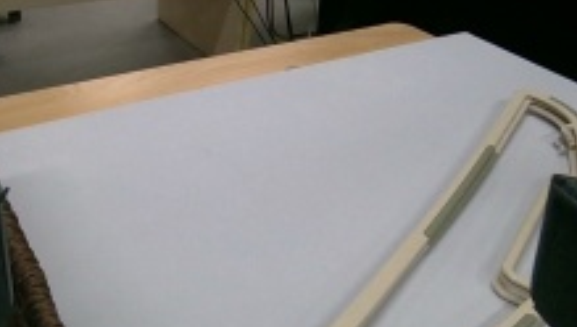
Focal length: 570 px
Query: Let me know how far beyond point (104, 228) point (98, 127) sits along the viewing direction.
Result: About 10 cm
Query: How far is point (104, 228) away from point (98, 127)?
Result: About 13 cm
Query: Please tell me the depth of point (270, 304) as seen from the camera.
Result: About 33 cm
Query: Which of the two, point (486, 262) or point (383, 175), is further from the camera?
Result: Point (383, 175)
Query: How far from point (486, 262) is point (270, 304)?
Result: About 15 cm
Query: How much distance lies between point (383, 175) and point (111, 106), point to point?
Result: About 26 cm
